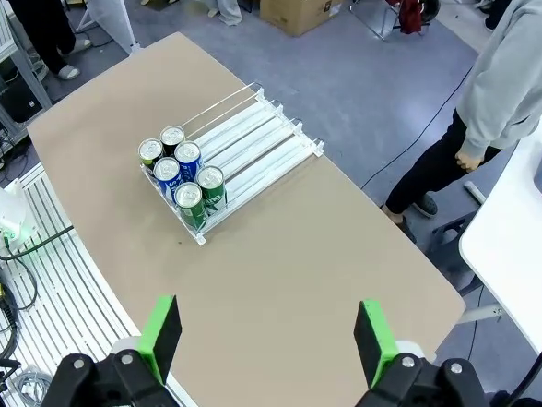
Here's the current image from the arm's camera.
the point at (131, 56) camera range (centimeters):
93.5
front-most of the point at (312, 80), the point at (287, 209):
point at (287, 209)
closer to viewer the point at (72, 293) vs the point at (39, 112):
point at (72, 293)
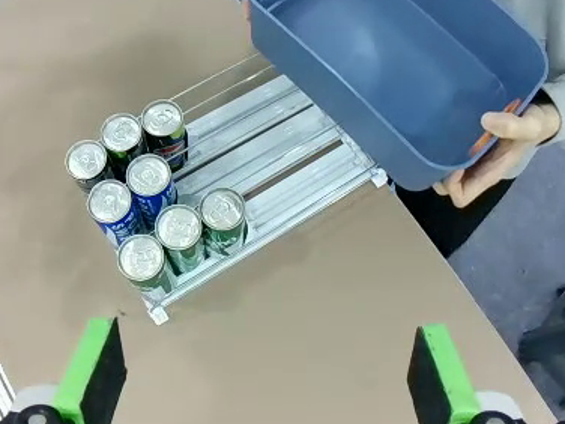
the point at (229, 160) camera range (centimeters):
76.0
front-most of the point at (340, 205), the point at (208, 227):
point at (208, 227)
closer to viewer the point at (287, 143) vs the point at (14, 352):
point at (14, 352)
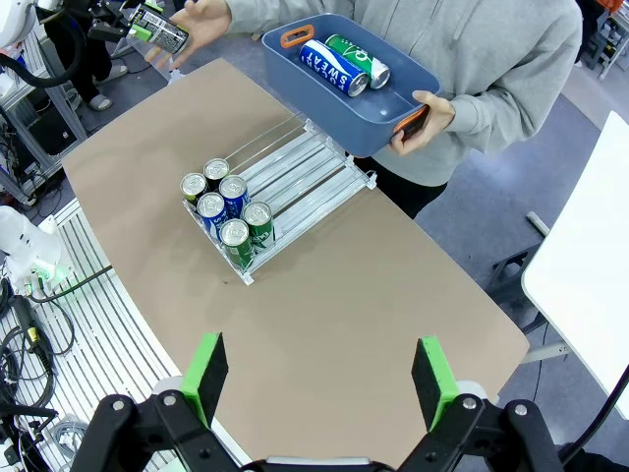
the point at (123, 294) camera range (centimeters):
82.3
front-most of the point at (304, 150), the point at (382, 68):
point at (382, 68)
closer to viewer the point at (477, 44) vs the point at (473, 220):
point at (477, 44)
